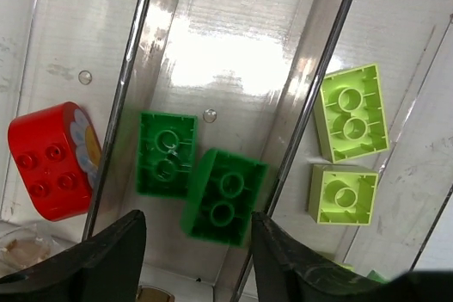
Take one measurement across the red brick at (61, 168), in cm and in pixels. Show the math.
True size ~ 5.9 cm
Edge pixels: (42, 110), (77, 215)
Size in pixels = sqrt((77 - 42)**2 + (215 - 110)**2) = 111 px
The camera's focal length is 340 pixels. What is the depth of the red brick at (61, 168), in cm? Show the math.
Distance from the camera = focal length * true size / size in pixels = 340 * 5.9 / 111 = 18.1 cm
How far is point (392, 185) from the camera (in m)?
0.20
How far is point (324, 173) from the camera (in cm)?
18.8
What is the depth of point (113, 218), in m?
0.20
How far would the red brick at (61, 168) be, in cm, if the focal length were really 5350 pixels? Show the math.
Distance from the camera = focal length * true size / size in pixels = 5350 * 5.9 / 111 = 284.4 cm
